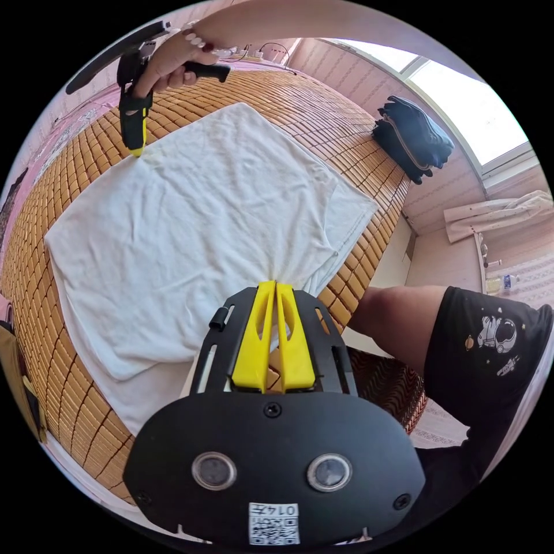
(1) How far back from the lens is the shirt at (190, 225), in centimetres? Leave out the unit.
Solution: 15
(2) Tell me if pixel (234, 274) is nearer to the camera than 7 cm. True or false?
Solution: false
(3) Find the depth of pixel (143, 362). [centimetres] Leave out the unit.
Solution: 11
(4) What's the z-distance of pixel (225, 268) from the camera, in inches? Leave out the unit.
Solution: 6
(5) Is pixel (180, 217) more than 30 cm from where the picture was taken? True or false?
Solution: false
